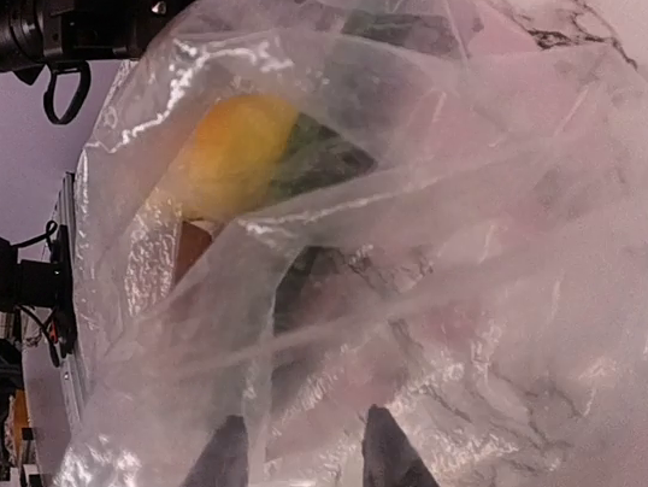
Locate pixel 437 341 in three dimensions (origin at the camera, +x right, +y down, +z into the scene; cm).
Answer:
(3.8, 3.2, 13.1)

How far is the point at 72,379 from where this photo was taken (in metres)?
0.42

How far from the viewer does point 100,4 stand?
13.4 centimetres

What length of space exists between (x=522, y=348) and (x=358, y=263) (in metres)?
0.07

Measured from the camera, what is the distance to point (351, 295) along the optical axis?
6.02 inches

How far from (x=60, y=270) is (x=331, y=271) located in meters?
0.47

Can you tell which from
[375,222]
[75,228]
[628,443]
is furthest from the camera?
[75,228]

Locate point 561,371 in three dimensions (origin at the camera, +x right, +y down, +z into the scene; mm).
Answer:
(68, 37, 102)

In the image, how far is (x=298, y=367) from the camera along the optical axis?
165 millimetres

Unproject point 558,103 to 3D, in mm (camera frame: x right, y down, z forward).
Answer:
(74, -42, 111)

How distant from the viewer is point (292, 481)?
0.529 feet

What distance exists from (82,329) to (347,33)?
41.7 centimetres

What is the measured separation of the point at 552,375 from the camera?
0.10m

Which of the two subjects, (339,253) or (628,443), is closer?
(628,443)

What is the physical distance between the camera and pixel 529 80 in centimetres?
11.8

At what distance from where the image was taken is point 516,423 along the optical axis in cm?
10.9

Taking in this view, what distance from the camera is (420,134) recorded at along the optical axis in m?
0.14

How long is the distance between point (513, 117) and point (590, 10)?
1.89 inches

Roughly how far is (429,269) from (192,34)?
5.27 inches

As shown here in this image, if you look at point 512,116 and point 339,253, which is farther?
point 339,253

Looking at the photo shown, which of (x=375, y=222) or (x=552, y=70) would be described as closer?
(x=552, y=70)

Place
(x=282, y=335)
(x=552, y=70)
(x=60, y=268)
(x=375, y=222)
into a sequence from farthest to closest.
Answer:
(x=60, y=268) > (x=282, y=335) > (x=375, y=222) > (x=552, y=70)
